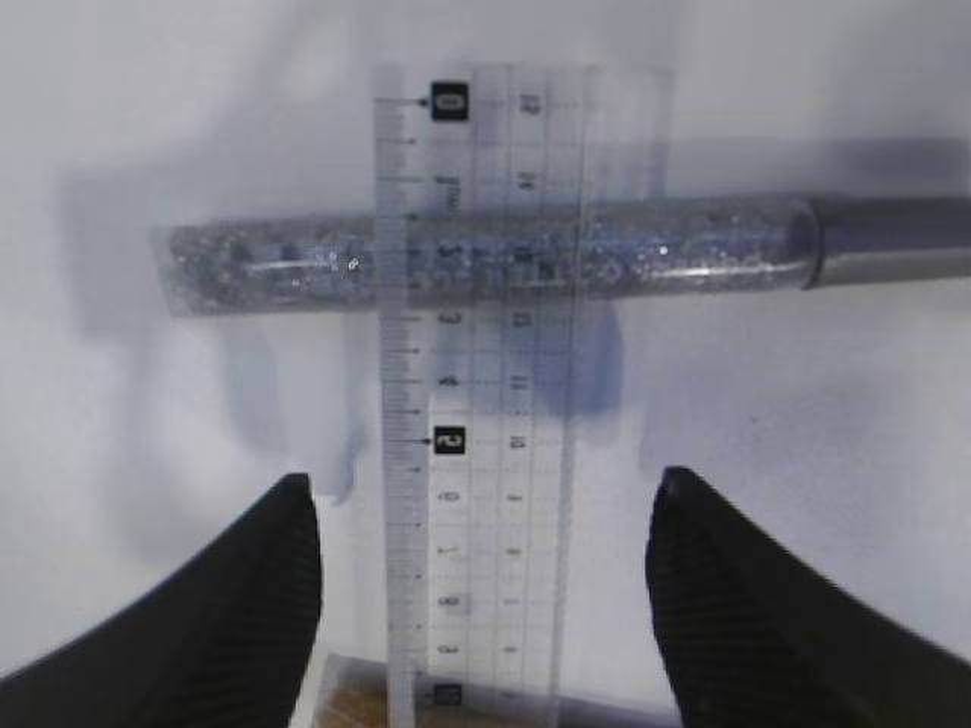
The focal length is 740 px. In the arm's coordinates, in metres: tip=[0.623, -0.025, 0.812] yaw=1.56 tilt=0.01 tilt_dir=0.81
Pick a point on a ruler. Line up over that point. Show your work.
Ruler: pixel (484, 393)
Where the gripper would land: (481, 491)
Offset right in the image ≈ 0.001 m
Offset up in the image ≈ 0.017 m
Image right, in the arm's axes = (cos(yaw), sin(yaw)) = (cos(1.56), sin(1.56)) = (0.011, 1.000)
Image up, in the arm's axes = (-sin(yaw), cos(yaw)) = (-1.000, 0.011)
Move = offset right × image right + offset up × image up = 0.001 × (0.011, 1.000) + 0.017 × (-1.000, 0.011) = (-0.017, 0.001) m
New position = tip + move = (0.623, -0.025) + (-0.017, 0.001) = (0.606, -0.024) m
Length of the move = √((-0.017)² + 0.001²) = 0.017 m
Already lined up (within 0.02 m)? 0.017 < 0.02, so yes
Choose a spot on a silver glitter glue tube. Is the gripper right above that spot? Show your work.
Silver glitter glue tube: pixel (516, 255)
Where the gripper would land: (481, 491)
Offset right in the image ≈ 0.006 m
Offset up in the image ≈ 0.039 m
Image right, in the arm's axes = (cos(yaw), sin(yaw)) = (cos(1.56), sin(1.56)) = (0.011, 1.000)
Image up, in the arm's axes = (-sin(yaw), cos(yaw)) = (-1.000, 0.011)
Move = offset right × image right + offset up × image up = 0.006 × (0.011, 1.000) + 0.039 × (-1.000, 0.011) = (-0.039, 0.006) m
New position = tip + move = (0.623, -0.025) + (-0.039, 0.006) = (0.584, -0.019) m
Length of the move = √((-0.039)² + 0.006²) = 0.039 m
Lined up (within 0.02 m)? 0.039 ≥ 0.02, so no
